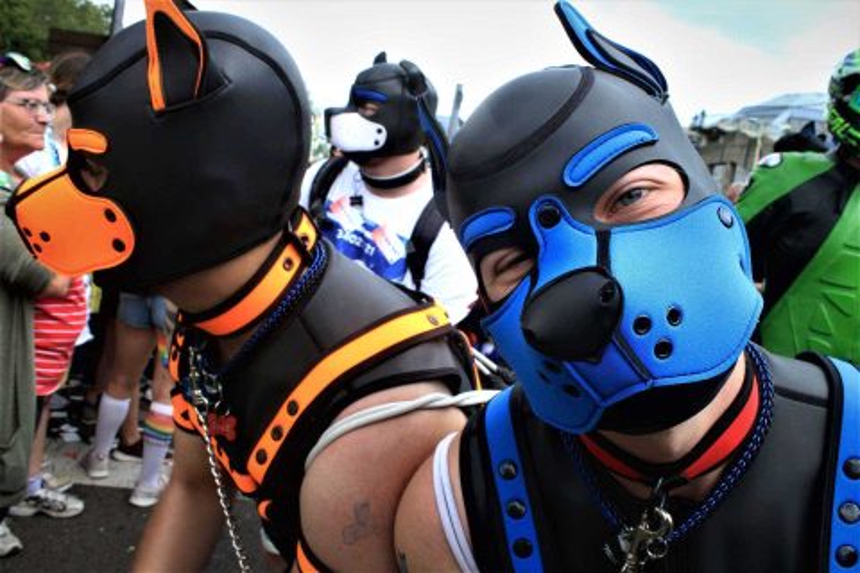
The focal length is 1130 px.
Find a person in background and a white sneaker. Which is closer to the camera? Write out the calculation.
Person in background: pixel (54, 314), depth ≈ 335.4 cm
White sneaker: pixel (49, 505), depth ≈ 369.0 cm
Depths: 335.4 < 369.0
Closer: person in background
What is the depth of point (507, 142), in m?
1.83
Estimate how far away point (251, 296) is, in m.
2.18
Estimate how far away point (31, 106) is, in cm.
335.4
